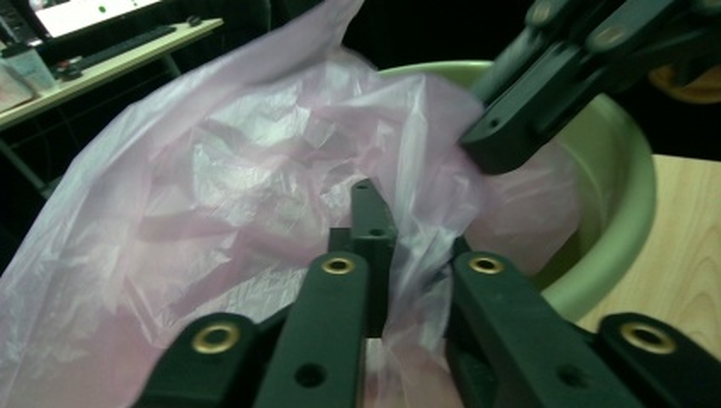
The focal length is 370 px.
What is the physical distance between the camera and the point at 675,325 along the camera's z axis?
270mm

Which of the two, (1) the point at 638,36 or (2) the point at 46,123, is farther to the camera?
(2) the point at 46,123

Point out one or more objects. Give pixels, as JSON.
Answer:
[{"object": "bag", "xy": [255, 196]}]

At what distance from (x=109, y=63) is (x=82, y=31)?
0.326 metres

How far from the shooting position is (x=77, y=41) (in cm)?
152.0

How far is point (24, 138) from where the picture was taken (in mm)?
1448

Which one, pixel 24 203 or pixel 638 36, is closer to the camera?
pixel 638 36

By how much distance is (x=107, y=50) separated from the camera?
1.541m

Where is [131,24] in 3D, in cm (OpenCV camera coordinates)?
(-102.4, -80.5, 163.8)

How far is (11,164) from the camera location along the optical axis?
4.612ft

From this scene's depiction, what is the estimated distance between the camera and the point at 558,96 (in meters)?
0.107

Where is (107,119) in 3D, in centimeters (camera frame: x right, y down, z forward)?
(-116.2, -38.9, 168.3)

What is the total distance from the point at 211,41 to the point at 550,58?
221.4 centimetres

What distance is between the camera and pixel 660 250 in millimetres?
318

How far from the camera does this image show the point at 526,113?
0.325ft

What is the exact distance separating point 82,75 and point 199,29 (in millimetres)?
463

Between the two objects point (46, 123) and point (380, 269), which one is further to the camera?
point (46, 123)

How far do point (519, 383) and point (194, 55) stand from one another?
2.219m
